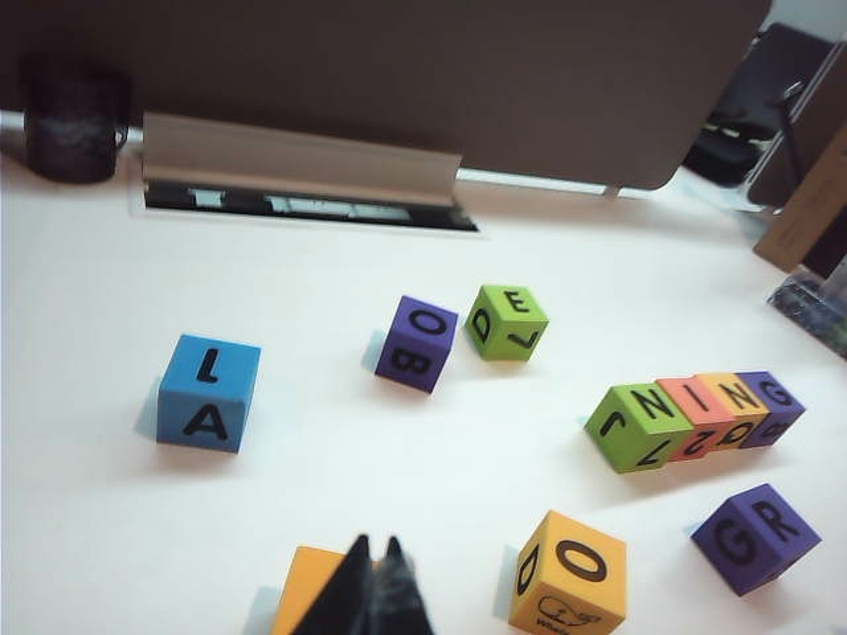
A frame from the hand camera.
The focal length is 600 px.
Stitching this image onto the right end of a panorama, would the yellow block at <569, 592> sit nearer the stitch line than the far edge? no
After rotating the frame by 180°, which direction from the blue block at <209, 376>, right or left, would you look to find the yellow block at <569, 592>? left
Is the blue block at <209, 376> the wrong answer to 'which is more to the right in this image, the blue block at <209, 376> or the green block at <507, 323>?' yes
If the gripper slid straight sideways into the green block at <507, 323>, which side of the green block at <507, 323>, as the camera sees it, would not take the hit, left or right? right
